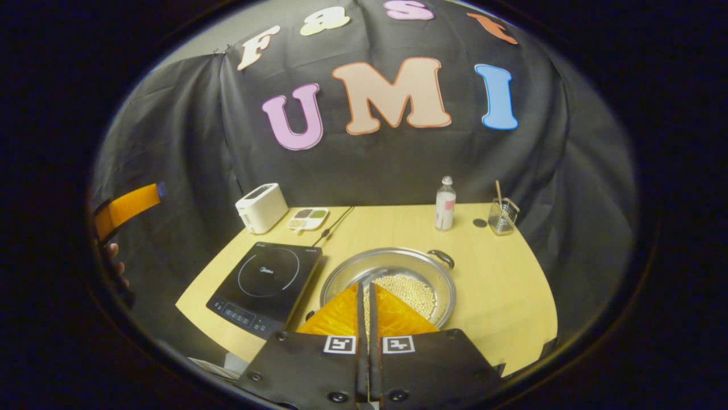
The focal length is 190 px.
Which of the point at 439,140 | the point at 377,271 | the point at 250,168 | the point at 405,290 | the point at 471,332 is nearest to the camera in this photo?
the point at 471,332

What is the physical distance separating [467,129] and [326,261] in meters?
0.687

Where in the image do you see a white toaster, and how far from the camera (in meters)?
[260,208], 0.630 meters

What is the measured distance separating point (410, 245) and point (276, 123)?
28.42 inches

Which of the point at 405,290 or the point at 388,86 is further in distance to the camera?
the point at 388,86

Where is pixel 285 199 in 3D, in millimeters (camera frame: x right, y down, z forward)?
(-385, -54, 832)

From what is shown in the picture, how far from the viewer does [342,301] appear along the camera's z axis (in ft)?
0.359

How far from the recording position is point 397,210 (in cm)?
72.6

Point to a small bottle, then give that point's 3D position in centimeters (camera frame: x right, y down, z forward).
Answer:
(445, 202), at (24.5, -2.3, 51.4)

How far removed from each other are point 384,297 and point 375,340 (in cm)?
4.7

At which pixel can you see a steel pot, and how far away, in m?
(391, 269), 0.433 m

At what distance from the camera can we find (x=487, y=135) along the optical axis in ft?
1.629

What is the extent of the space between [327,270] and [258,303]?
0.230 metres

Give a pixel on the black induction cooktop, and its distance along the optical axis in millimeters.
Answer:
(264, 279), 401 millimeters

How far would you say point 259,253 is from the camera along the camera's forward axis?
19.45 inches

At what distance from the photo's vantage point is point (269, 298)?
0.348m

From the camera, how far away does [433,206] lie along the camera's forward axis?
0.717 metres

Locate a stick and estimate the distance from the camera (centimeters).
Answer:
(498, 191), 50.8 centimeters

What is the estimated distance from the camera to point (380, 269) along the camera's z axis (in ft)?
1.424

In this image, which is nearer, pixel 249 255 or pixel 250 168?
pixel 249 255

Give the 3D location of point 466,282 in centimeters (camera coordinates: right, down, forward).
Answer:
(25.5, 20.8, 37.1)

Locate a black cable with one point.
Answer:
[327,230]

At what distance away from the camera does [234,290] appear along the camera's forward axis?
350 mm
